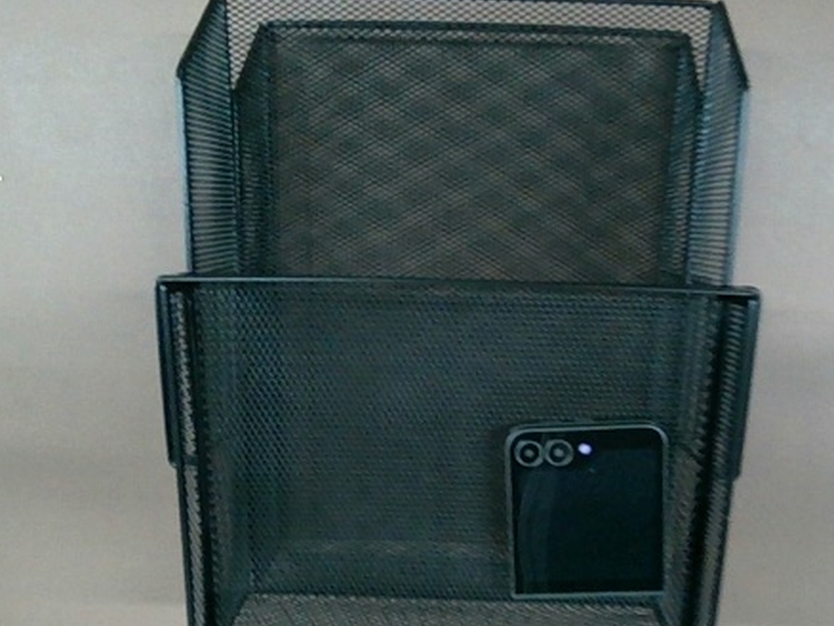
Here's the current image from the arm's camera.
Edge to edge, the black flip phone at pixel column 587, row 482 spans 0.070 m.
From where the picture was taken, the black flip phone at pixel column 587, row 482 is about 0.332 m away.
